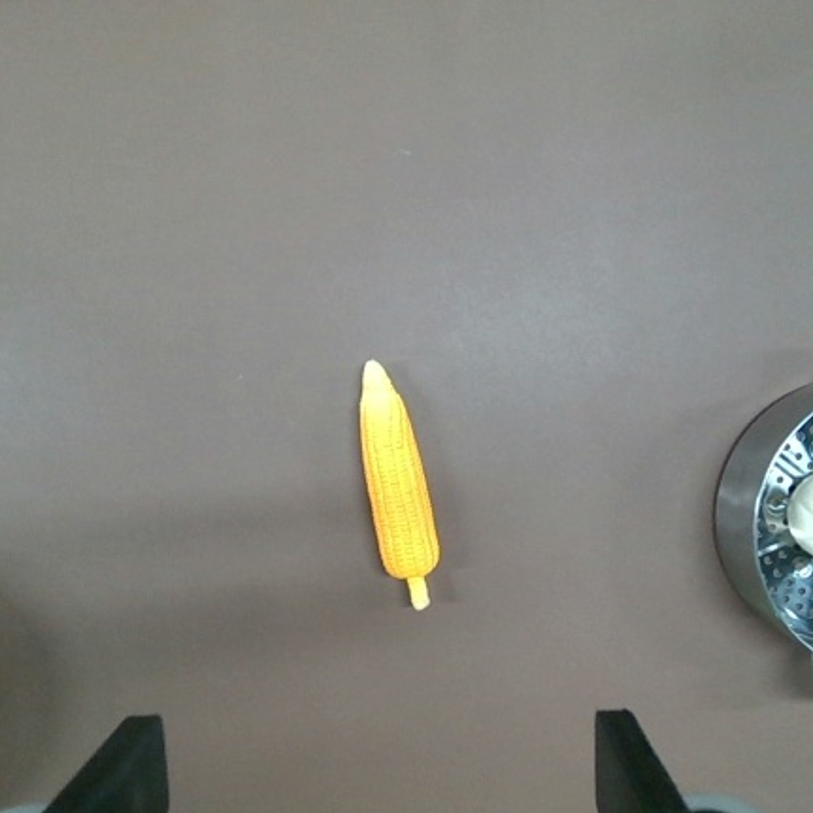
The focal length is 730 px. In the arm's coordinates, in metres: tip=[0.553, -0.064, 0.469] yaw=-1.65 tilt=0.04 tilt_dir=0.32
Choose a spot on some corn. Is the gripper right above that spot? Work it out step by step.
Corn: at (402, 517)
Where the gripper would land: (421, 490)
Gap right in the image ≈ -0.015 m
Gap up in the image ≈ -0.020 m
Image right, in the arm's axes = (cos(yaw), sin(yaw)) = (cos(-1.65), sin(-1.65)) = (-0.079, -0.997)
Image up, in the arm's axes = (-sin(yaw), cos(yaw)) = (0.997, -0.079)
Move = gap right * image right + gap up * image up = -0.015 * (-0.079, -0.997) + (-0.020) * (0.997, -0.079) = (-0.019, 0.017) m
Target = tip + move = (0.553, -0.064) + (-0.019, 0.017) = (0.534, -0.047) m
Length of the move = sqrt((-0.019)^2 + 0.017^2) = 0.025 m
Lined up (within 0.02 m)? 0.025 >= 0.02, so no
